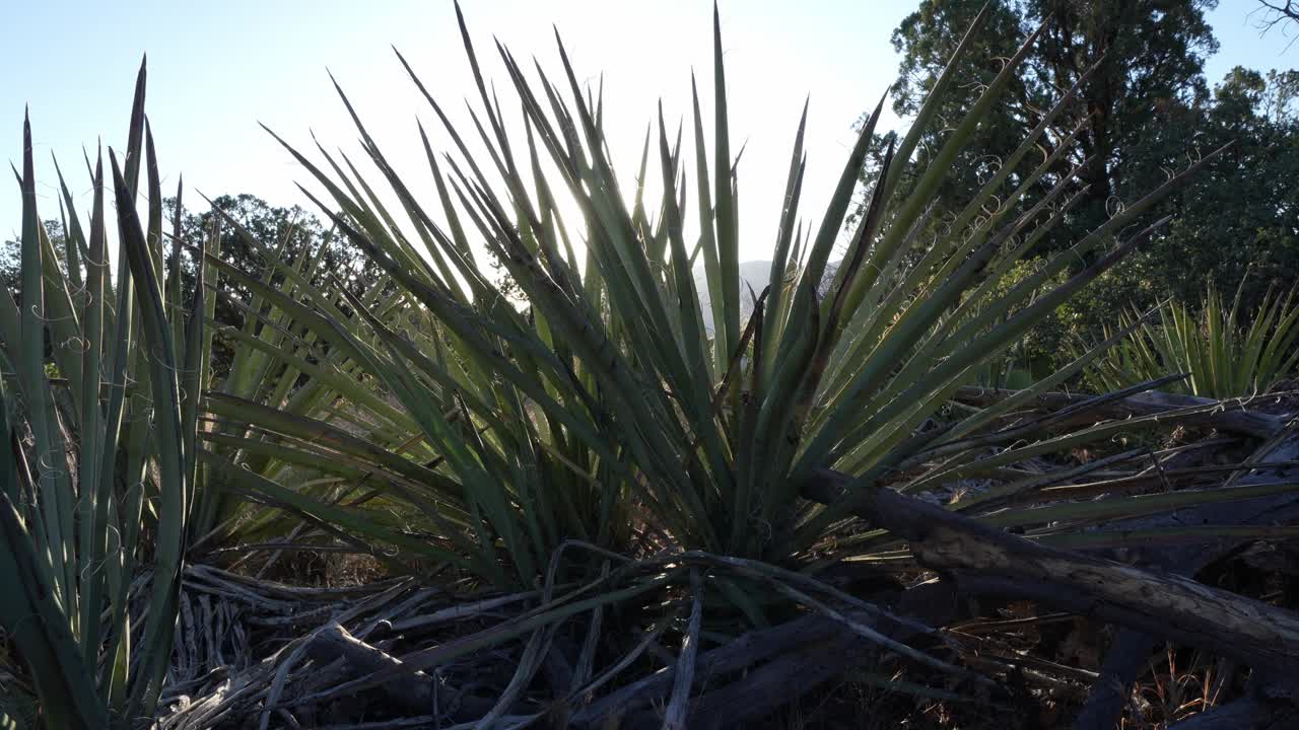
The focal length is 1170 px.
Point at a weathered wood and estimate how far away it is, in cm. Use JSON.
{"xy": [710, 666], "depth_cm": 161.8}
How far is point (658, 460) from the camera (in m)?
1.759
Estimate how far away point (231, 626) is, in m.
2.067
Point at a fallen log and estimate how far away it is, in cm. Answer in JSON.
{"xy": [371, 663], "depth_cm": 160.0}
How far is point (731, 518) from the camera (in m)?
1.848
